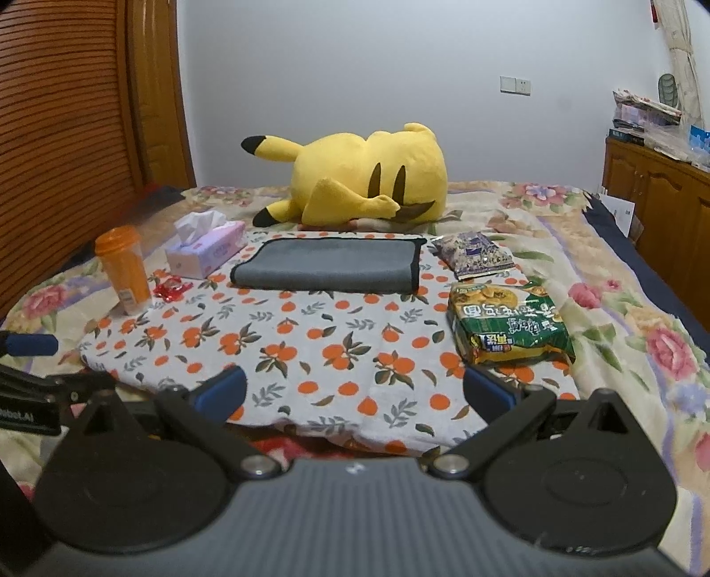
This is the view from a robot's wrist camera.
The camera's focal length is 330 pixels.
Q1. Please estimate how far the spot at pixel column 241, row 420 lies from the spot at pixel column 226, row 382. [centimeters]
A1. 21.6 cm.

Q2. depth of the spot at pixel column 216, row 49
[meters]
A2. 1.458 m.

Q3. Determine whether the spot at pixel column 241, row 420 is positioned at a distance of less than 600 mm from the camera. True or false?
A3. True.

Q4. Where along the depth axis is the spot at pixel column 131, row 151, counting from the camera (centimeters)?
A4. 84.3 cm.

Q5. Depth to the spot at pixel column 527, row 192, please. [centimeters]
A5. 91.7 cm.

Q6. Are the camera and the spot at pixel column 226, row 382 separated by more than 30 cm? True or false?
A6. False.

